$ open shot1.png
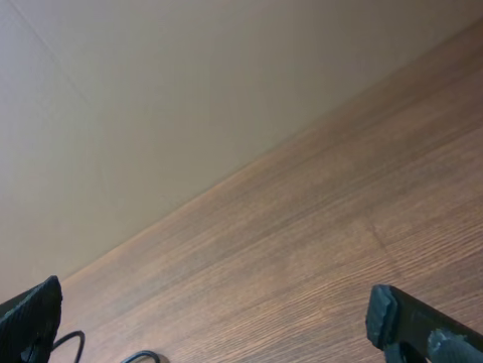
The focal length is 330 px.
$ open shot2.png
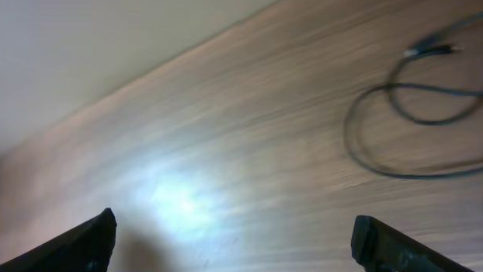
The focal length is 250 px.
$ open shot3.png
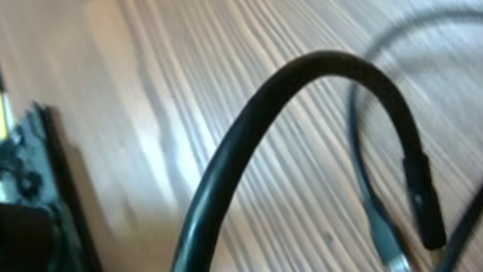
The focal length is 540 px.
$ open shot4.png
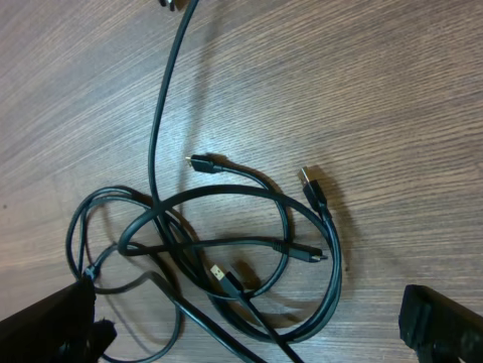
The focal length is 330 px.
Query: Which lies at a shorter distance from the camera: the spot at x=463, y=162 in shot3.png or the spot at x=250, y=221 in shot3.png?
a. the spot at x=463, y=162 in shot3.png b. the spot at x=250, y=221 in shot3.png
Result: a
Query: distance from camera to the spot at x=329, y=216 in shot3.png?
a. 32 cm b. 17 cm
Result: a
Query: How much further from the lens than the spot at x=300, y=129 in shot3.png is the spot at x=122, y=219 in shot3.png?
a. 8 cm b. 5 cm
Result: a
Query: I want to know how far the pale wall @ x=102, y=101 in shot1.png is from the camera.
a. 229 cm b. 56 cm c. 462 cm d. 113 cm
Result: b
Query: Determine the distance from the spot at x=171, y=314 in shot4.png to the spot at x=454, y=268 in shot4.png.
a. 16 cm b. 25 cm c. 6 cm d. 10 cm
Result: b
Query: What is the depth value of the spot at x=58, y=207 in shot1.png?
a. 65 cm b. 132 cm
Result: a
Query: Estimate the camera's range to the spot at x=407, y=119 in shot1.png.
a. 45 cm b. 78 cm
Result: a
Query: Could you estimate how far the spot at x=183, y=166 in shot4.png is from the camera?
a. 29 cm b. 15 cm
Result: a
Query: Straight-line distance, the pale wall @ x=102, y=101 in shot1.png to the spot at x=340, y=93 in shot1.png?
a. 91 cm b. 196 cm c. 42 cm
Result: c
